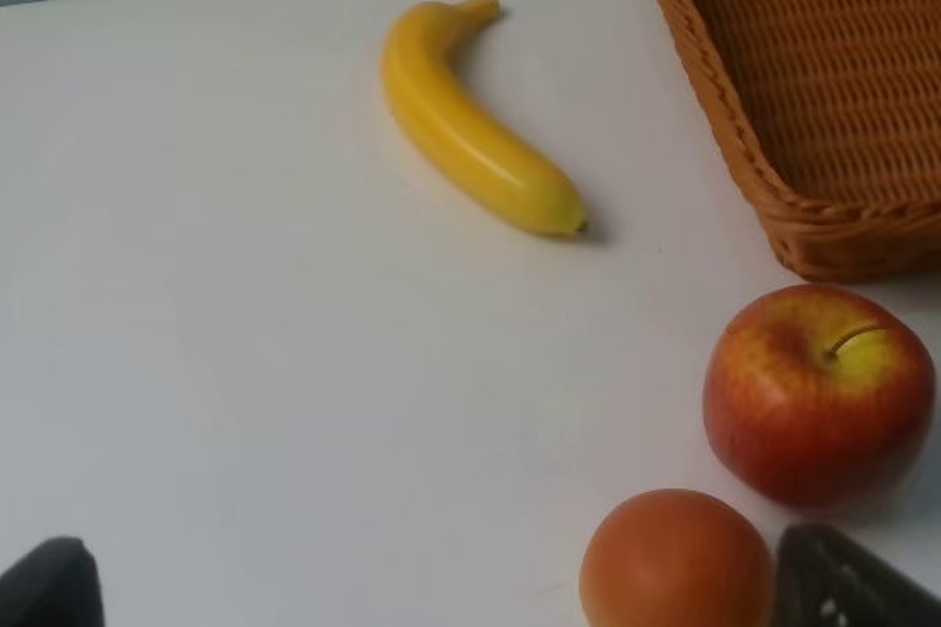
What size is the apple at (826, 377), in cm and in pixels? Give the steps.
Real size ≈ 8.1 cm
Opposite edges: (753, 488), (875, 304)
Size in the image = √((875 - 753)² + (488 - 304)²) = 221 px
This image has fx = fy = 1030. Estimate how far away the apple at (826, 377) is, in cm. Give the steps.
Distance = focal length × real size / size in the image = 1030 × 8.1 / 221 = 37.8 cm
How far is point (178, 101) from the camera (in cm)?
58.3
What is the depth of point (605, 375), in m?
0.452
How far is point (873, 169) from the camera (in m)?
0.491
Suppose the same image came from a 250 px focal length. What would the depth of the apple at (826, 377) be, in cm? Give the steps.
Distance = focal length × real size / size in the image = 250 × 8.1 / 221 = 9.2 cm
